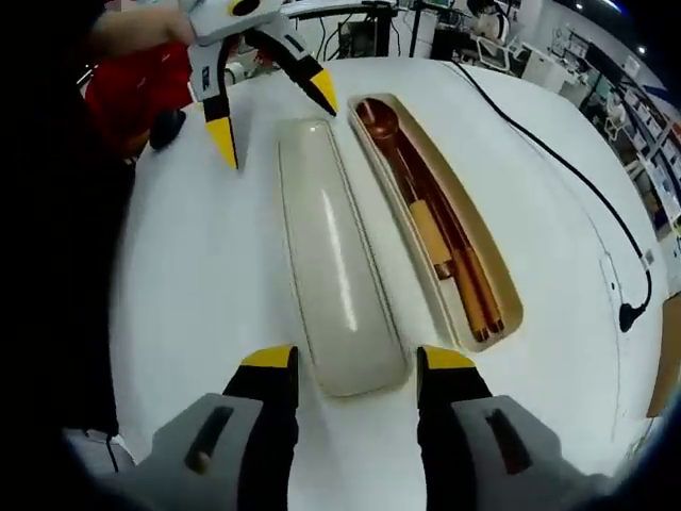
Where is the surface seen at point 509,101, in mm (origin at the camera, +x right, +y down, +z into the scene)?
(271, -254, 256)

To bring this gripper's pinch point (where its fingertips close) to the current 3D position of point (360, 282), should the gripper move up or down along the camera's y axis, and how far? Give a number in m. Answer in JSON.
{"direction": "up", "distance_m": 0.034}

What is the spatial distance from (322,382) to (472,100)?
0.370m

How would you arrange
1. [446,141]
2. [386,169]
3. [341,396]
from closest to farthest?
[341,396]
[386,169]
[446,141]

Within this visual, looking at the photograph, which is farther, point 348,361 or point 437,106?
point 437,106

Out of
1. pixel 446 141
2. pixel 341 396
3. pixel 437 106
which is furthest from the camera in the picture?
pixel 437 106

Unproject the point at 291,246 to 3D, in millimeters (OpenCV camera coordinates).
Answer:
(-42, -1, 148)

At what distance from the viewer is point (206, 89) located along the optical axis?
12.1 centimetres

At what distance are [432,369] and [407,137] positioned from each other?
17.4 cm

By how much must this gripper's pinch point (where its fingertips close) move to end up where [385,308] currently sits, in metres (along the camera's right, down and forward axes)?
(0.008, -0.020, 0.003)

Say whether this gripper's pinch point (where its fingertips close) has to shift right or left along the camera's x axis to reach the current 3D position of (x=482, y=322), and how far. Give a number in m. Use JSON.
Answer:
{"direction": "right", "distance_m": 0.068}

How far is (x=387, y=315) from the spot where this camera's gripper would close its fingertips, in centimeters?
1.8

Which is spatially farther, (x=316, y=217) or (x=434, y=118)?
(x=434, y=118)

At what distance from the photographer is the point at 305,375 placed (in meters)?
0.115

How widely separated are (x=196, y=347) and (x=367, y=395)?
119 mm

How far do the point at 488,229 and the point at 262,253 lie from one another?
15.2 cm

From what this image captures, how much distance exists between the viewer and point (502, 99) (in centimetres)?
25.5

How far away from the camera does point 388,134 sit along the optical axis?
17.5 cm

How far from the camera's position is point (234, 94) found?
0.257m

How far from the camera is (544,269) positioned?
138 millimetres

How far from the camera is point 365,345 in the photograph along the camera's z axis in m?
0.121

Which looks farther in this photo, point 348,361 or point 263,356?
point 348,361

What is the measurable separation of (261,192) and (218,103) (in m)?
0.089

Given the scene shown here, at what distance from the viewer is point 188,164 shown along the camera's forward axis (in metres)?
0.192

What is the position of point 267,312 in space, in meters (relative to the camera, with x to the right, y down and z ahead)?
(-0.053, 0.040, 0.131)

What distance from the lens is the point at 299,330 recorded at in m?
0.127

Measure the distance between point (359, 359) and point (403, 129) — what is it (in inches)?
7.18
